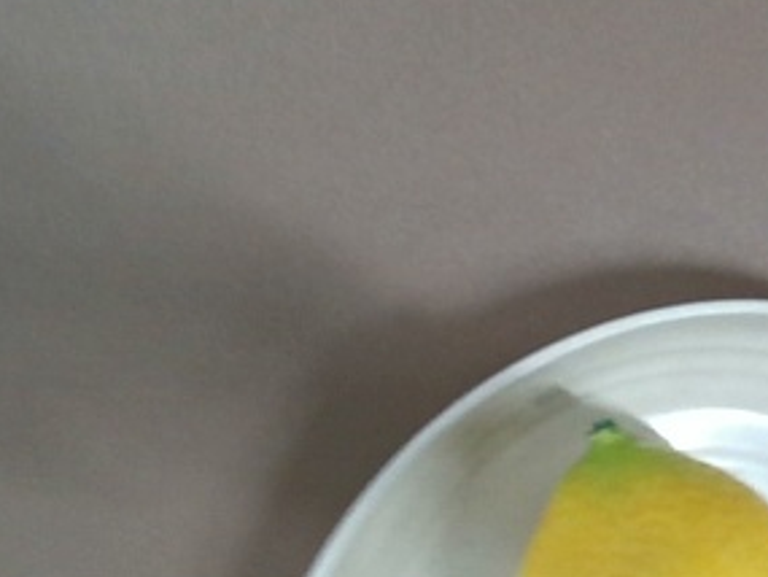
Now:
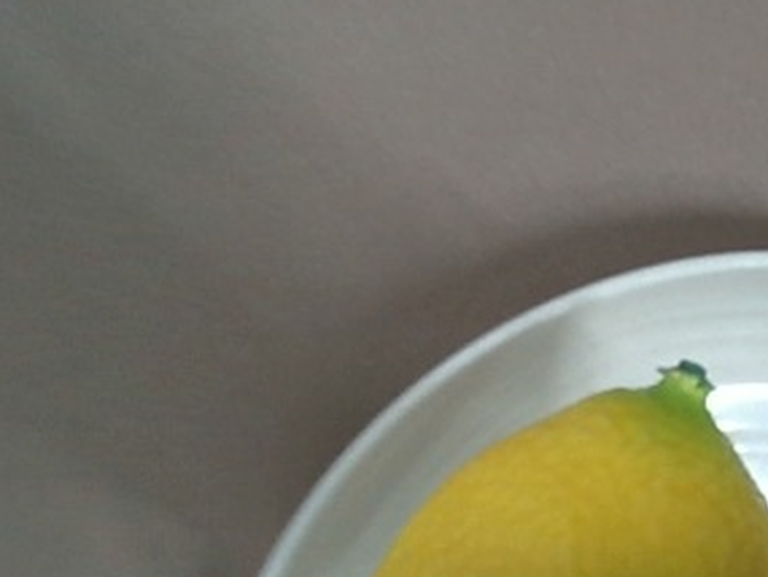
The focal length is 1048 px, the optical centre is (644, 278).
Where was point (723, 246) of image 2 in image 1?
[635, 296]
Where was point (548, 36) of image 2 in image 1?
[462, 139]
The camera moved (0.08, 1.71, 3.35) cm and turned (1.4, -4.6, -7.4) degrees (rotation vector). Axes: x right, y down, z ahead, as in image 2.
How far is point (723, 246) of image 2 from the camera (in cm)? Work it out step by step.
Match in image 1: (635, 296)
Lens distortion: small
Corrected for the turn = (635, 296) rotated by (-1.4, 4.6, 7.4) degrees = (715, 326)
Disparity in y = 326 - 246 = 80 px
Pixels from centre = 326 - 278 = 48 px
Depth = (focal length * move down - pixels from centre * move ahead) / disparity = (1048 * 1.71 - 48 * 3.35) / 80 = (1792.08 - 160.8) / 80 = 1631.28 / 80 = 20.4 cm
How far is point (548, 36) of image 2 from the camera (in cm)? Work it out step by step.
Match in image 1: (462, 139)
Lens distortion: small
Corrected for the turn = (462, 139) rotated by (-1.4, 4.6, 7.4) degrees = (565, 150)
Disparity in y = 150 - 36 = 114 px
Pixels from centre = 150 - 278 = -128 px
Depth = (focal length * move down - pixels from centre * move ahead) / disparity = (1048 * 1.71 - (-128) * 3.35) / 114 = (1792.08 - (-428.8)) / 114 = 2220.88 / 114 = 19.5 cm
